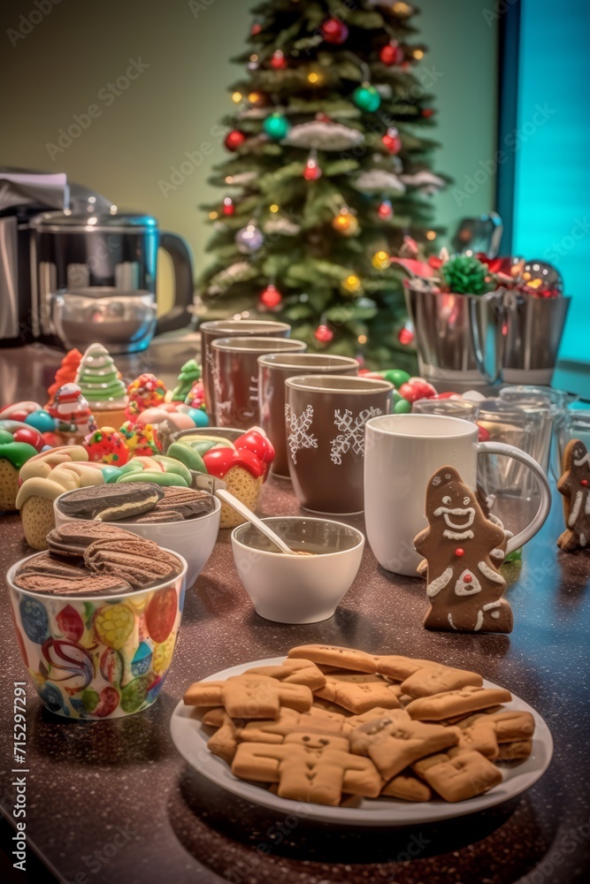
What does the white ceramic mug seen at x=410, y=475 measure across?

0.129 m

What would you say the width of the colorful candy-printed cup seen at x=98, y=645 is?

0.099 m

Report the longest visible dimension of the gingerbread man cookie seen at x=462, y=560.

0.123 m

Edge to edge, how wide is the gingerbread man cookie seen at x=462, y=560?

0.056 m

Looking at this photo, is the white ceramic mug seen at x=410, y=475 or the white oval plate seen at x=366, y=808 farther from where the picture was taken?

the white ceramic mug

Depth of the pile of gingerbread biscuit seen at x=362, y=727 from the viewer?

0.895 m

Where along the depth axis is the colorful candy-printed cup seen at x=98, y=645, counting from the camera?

0.955 m

